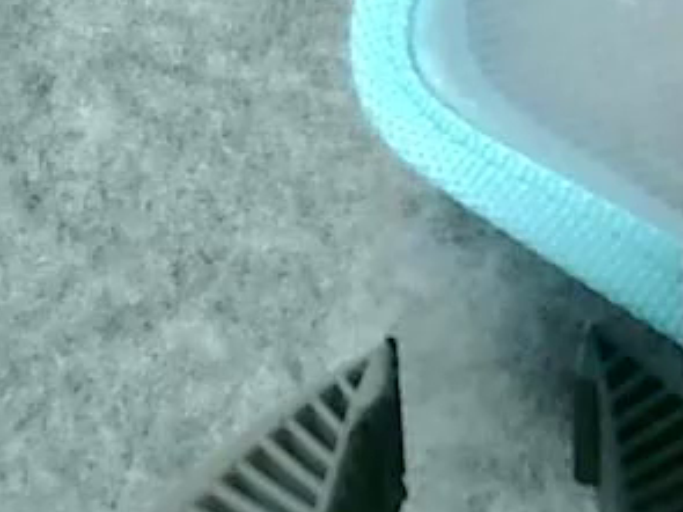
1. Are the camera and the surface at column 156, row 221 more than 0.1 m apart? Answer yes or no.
yes
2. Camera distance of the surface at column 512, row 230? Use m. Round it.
Approximately 0.14 m.
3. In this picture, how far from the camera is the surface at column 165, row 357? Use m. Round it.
Its depth is about 0.18 m.
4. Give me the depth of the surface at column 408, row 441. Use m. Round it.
0.16 m from the camera.
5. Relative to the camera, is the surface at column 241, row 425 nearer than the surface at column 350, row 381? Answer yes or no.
no
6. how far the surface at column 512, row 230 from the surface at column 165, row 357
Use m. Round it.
Around 0.07 m, point to point.
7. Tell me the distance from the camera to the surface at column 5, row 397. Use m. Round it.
The depth is 0.20 m.
